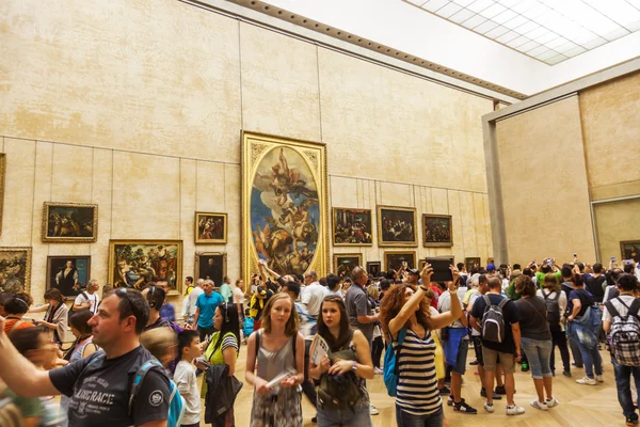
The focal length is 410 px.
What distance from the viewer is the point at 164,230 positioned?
13.0 m

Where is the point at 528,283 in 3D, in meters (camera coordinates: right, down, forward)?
(2.87, 0.96, 5.65)

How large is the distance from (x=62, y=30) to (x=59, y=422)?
13843 mm

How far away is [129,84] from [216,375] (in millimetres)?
12080

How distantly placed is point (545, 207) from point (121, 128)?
16322 millimetres

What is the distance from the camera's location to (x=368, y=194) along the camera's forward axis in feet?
59.0

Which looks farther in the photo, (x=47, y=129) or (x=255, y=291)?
(x=47, y=129)

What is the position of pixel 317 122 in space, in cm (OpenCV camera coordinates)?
(-11, -379, 1709)

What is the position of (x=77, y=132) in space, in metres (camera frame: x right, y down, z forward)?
(-7.13, -2.37, 12.07)

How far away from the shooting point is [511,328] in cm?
531

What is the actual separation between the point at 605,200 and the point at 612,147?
199 centimetres

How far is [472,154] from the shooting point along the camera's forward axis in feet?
72.8

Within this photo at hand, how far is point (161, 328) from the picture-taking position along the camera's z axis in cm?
272

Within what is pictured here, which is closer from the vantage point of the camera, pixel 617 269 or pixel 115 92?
pixel 617 269

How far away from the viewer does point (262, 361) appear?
298 centimetres

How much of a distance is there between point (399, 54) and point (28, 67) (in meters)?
15.1

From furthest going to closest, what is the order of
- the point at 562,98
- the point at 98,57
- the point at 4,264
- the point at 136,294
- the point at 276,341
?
the point at 562,98 → the point at 98,57 → the point at 4,264 → the point at 276,341 → the point at 136,294

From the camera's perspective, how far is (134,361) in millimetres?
1820

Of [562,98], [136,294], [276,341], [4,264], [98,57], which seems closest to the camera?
[136,294]

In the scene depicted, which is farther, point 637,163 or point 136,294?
point 637,163

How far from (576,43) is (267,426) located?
28263 mm

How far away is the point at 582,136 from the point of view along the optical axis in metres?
16.1

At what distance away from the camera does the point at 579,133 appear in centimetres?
1608
